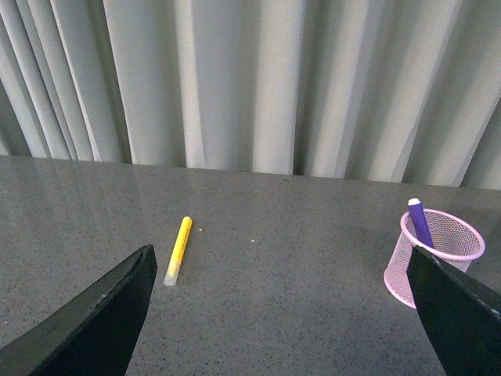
Only counting the approach direction, the yellow marker near x=169, y=281 is forward of the fingertip plane by 213 mm.
In the photo, the yellow marker near x=169, y=281 is found to the left of the gripper.
Laterally, the purple pen near x=416, y=211 lies away from the gripper tips by 193 mm right.
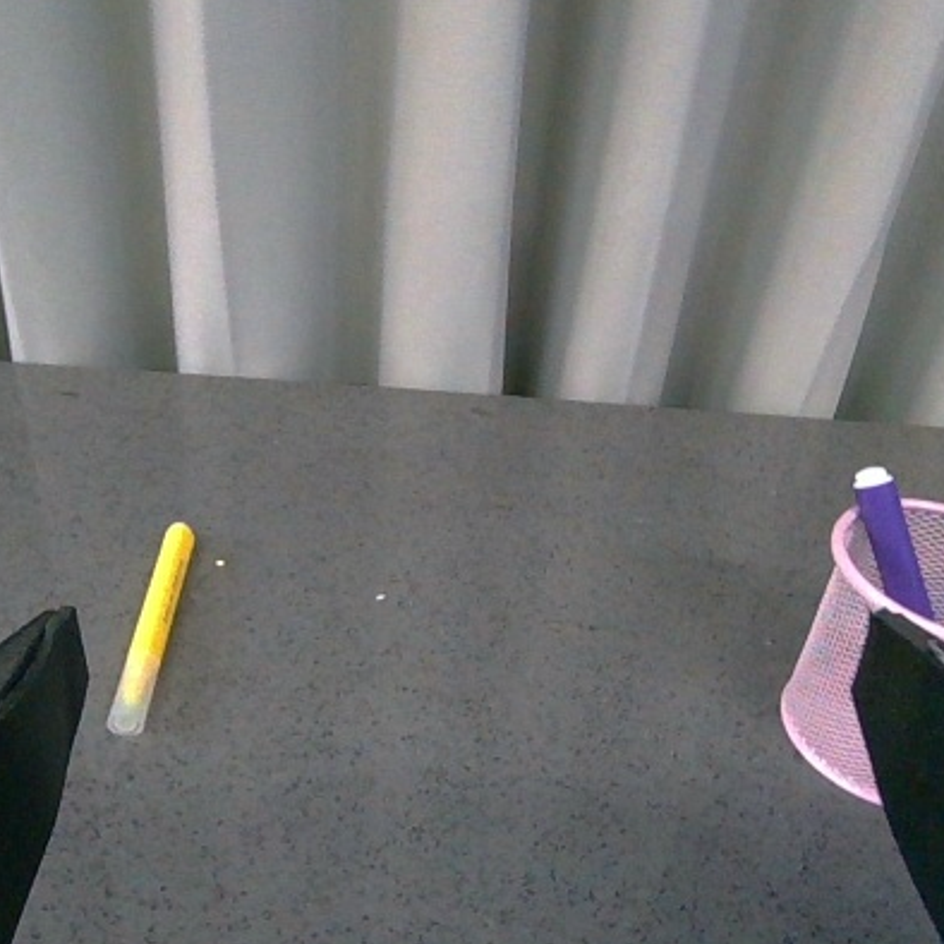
Only counting the approach direction, the yellow marker near x=125, y=719 is forward of the fingertip plane by 212 mm.
In the photo, the purple pen near x=878, y=492 is found to the right of the gripper.
Laterally, the yellow marker near x=125, y=719 lies away from the gripper tips by 112 mm left.
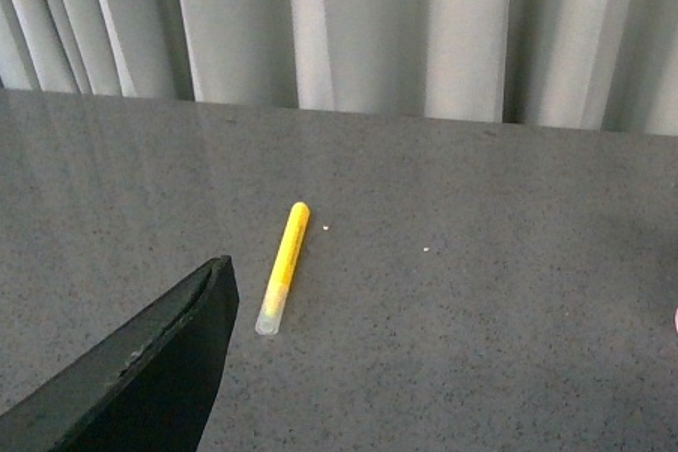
Only counting the approach direction, the yellow marker near x=269, y=319 is forward of the fingertip plane by 220 mm.
In the photo, the yellow marker near x=269, y=319 is found to the left of the gripper.
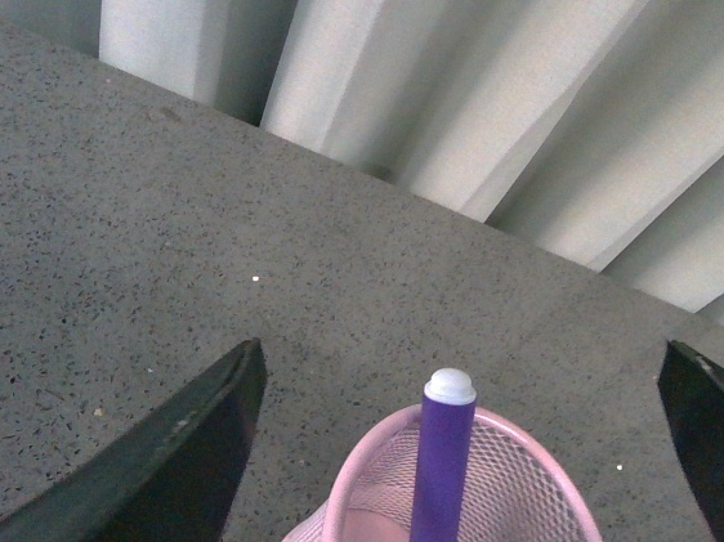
Only counting the approach direction, the purple pen near x=447, y=410 is forward of the fingertip plane by 16 mm.
